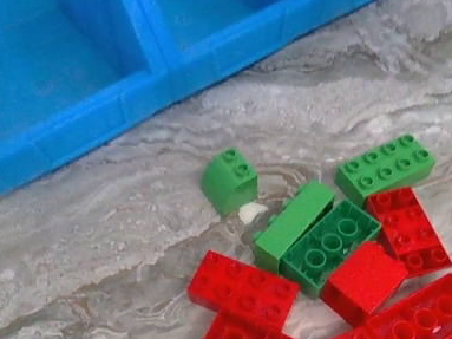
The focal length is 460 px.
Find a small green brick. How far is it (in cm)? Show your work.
Pixel: (398, 163)
Opposite edges: (341, 188), (427, 151)
Apparent span = sqrt((427 - 341)^2 + (188 - 151)^2) = 94 px
True span: about 6.7 cm
Depth = focal length * true span / apparent span = 460 * 6.7 / 94 = 32.8 cm
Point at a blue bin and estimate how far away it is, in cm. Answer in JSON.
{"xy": [44, 45], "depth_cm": 45.5}
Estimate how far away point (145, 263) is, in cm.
32.4
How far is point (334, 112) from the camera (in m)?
0.386
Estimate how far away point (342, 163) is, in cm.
35.8
